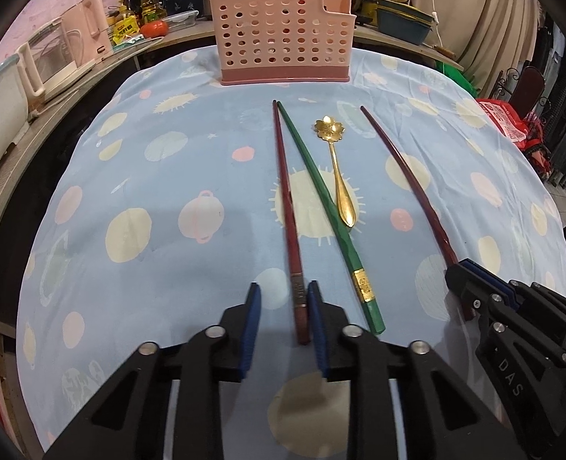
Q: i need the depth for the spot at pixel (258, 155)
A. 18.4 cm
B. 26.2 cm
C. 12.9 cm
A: A
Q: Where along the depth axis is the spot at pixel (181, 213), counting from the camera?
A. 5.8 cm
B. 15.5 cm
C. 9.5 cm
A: B
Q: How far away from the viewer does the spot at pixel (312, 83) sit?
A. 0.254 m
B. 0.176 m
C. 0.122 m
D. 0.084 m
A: A
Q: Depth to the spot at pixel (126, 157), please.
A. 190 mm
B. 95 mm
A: A
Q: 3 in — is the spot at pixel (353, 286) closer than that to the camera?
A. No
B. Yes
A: A
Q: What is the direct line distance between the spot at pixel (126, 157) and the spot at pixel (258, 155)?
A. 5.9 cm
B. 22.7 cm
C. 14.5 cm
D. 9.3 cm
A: C
